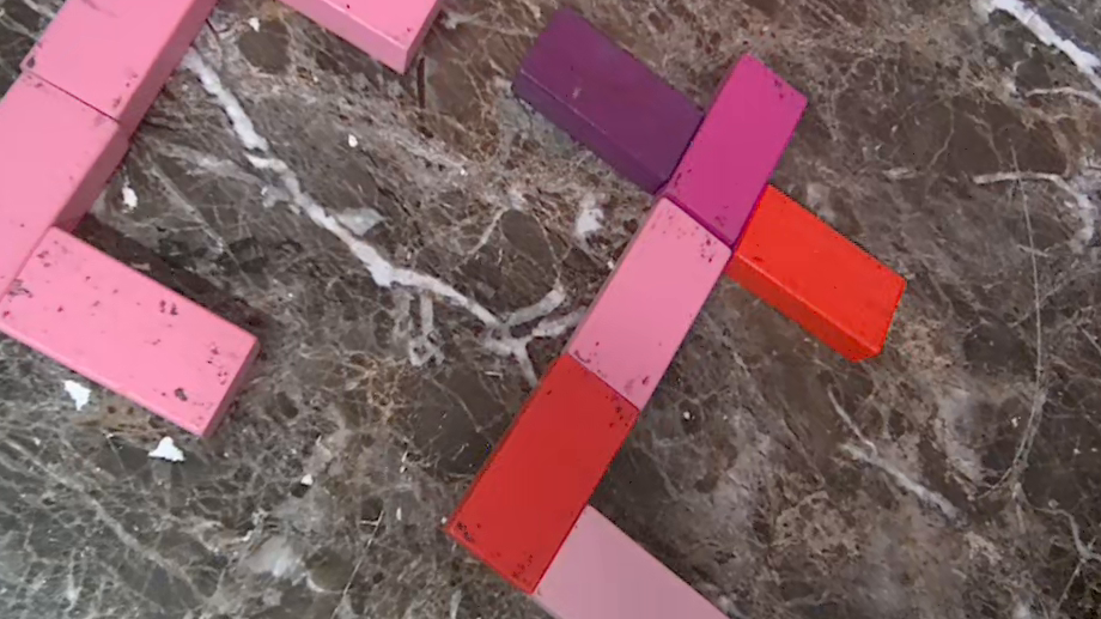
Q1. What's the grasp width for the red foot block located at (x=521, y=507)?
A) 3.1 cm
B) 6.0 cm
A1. A)

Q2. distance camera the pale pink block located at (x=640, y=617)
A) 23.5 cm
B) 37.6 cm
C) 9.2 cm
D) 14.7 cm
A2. A)

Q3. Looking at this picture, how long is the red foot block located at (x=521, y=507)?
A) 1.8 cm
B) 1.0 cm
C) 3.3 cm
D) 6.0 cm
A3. D)

